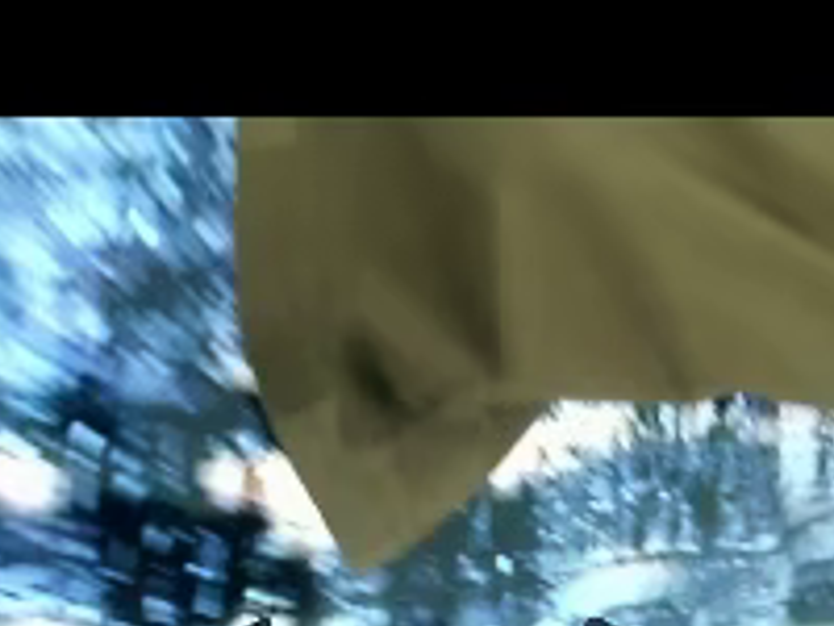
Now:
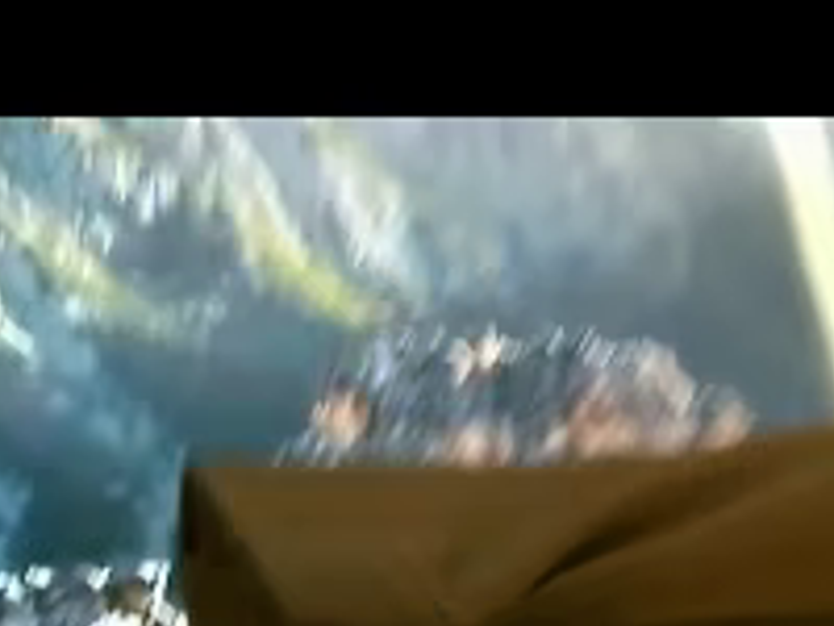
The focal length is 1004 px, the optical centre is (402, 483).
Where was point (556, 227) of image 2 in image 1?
out of view
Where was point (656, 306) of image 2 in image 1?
out of view
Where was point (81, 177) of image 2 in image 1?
out of view
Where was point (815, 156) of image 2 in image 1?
out of view
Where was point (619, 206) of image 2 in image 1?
out of view
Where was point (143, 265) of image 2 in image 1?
out of view
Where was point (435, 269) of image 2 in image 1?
out of view
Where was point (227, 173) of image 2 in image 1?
out of view
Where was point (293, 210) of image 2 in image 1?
out of view
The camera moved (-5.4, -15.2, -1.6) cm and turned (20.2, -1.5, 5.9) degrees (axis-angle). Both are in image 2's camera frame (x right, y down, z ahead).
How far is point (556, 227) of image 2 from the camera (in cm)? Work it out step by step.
In image 1: out of view, so can't triangulate
Estimated depth: about 37.2 cm
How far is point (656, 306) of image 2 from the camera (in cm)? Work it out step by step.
In image 1: out of view, so can't triangulate
Estimated depth: about 37.3 cm
